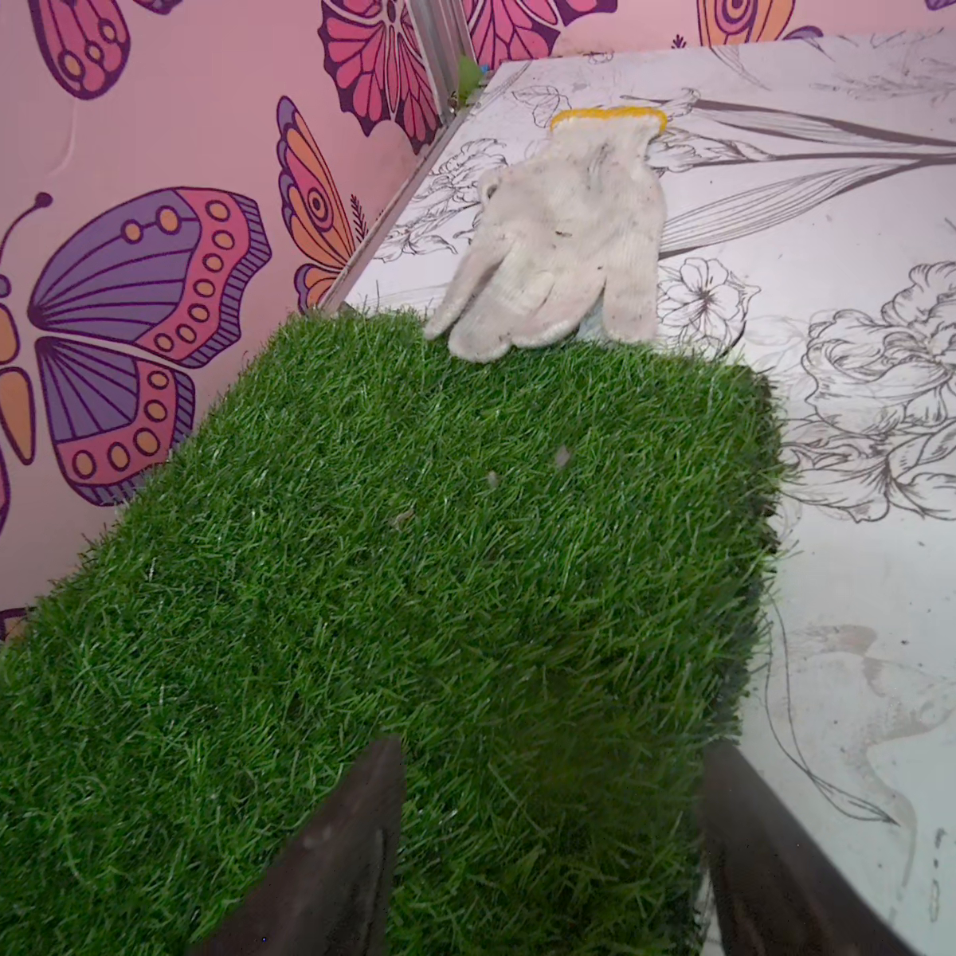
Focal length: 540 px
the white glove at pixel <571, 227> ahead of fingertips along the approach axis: 26 centimeters
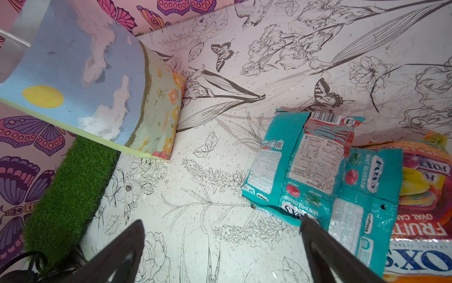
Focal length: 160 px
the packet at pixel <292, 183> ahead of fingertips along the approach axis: 9 centimeters
